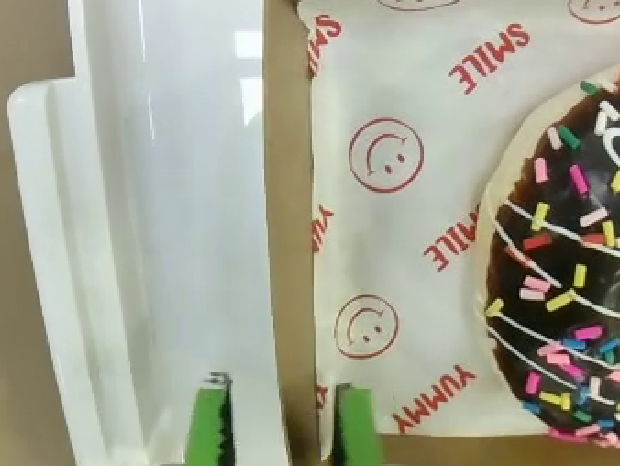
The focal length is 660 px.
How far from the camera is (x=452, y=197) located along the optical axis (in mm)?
158

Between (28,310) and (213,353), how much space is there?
56mm

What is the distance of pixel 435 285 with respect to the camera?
0.540 ft

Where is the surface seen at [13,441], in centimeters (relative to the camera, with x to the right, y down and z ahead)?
(-9.3, 6.7, 19.0)

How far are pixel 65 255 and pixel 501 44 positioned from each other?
0.363ft

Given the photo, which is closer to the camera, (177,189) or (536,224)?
(536,224)

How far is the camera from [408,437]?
179mm

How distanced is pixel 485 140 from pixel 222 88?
6.2 centimetres

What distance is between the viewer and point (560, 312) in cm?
13.0

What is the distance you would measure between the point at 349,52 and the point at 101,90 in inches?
2.19

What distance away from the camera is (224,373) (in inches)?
6.52

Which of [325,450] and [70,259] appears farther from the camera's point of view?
[325,450]

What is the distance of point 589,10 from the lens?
14.1 centimetres

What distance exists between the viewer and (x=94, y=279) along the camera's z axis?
14.7 centimetres

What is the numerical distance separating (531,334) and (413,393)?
0.050 metres

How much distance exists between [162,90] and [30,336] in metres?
0.084

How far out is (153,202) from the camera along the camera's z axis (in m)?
0.153

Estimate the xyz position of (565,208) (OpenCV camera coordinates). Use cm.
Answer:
(5.0, -0.5, 12.4)

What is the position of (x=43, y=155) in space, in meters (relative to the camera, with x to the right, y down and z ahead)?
(-0.057, -0.017, 0.135)

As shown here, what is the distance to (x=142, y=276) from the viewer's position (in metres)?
0.157

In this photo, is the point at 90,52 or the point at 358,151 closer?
the point at 90,52
